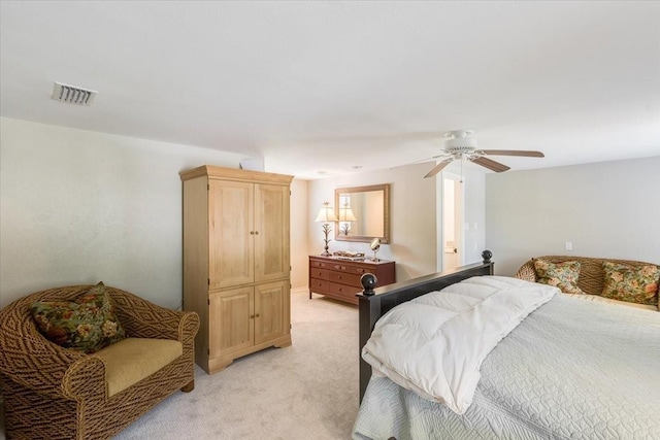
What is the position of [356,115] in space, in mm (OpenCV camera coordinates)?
(204, -807, 2387)

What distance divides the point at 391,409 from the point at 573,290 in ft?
12.0

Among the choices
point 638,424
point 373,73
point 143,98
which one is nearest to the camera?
point 638,424

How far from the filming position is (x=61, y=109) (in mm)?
2252

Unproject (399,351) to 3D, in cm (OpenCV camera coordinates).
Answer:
(36, 68, 159)

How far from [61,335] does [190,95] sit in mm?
1818

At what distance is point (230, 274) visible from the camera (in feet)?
9.95

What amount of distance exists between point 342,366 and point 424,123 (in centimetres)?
234

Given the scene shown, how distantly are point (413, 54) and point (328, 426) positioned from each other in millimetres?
2336

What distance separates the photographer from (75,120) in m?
2.48

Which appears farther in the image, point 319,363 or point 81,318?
point 319,363

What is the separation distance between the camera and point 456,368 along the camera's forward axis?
1.44m

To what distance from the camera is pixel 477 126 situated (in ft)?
8.71

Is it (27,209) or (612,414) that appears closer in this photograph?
(612,414)

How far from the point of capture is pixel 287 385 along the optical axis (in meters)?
2.63

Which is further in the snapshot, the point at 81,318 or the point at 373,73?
the point at 81,318

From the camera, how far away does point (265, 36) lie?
4.48 feet

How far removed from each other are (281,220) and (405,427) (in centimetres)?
236

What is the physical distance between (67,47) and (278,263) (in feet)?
8.14

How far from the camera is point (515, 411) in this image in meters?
1.32

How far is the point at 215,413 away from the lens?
7.41 ft

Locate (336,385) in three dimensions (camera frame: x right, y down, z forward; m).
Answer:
(0.06, 1.40, 2.60)

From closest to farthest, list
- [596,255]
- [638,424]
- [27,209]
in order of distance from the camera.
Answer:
[638,424], [27,209], [596,255]
